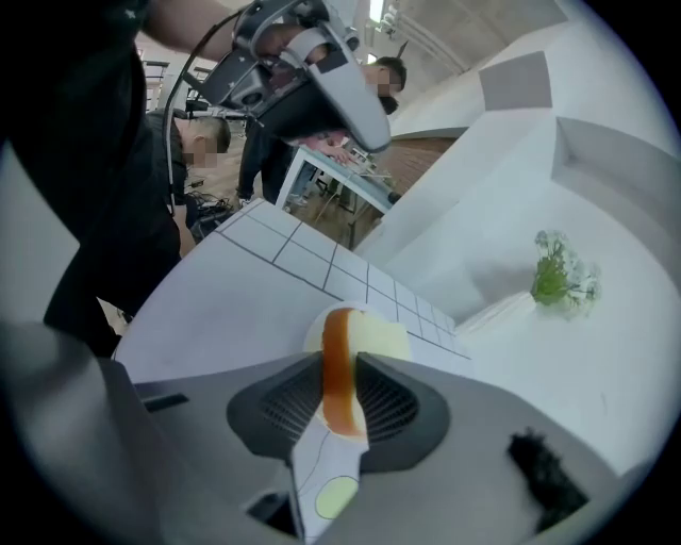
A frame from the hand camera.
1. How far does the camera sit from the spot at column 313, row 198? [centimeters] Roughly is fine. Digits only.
205
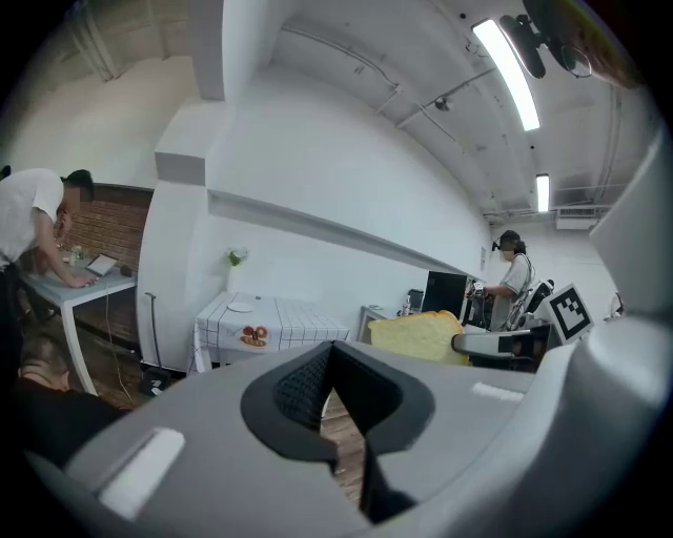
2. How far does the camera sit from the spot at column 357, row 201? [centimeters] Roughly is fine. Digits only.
135
